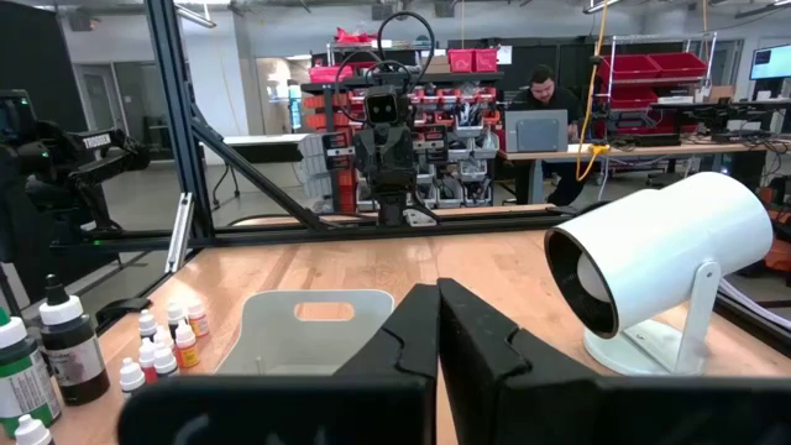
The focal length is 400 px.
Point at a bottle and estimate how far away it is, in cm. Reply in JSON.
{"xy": [69, 340], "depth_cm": 34.3}
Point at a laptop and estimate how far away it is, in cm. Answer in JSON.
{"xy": [537, 129], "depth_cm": 220.2}
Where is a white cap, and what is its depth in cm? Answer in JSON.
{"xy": [132, 377], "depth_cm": 34.3}
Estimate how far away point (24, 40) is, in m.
2.12
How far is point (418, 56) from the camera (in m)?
2.25
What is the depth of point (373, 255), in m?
0.68
